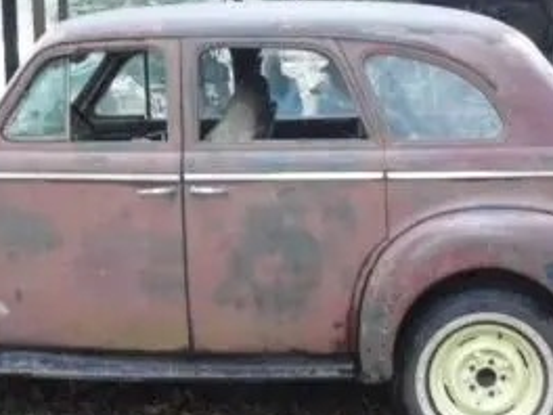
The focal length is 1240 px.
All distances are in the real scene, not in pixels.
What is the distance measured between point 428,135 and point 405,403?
3.71 ft

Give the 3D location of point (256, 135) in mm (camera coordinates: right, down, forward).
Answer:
(-86, -310, 5339)

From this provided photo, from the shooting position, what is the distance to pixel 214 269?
525 centimetres

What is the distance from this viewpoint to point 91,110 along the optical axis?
552 centimetres

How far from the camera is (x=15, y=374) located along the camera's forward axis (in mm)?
5333

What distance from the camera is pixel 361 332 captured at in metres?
5.16

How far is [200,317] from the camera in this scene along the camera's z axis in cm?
528

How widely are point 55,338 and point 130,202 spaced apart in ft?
2.30

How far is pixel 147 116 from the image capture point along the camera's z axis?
18.3ft

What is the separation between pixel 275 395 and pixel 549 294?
5.26 ft

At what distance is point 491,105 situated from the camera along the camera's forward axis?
5.22 metres

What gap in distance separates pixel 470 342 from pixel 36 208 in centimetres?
193

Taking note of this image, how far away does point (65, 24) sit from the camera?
18.2 ft

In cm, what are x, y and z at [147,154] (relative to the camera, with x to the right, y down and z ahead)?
(-55, -23, 529)

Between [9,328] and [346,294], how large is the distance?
1.49 metres

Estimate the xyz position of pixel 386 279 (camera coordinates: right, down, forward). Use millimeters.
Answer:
(451, 297, 5097)

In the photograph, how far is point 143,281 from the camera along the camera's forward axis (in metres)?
5.29

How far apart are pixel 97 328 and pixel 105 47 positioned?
1230mm
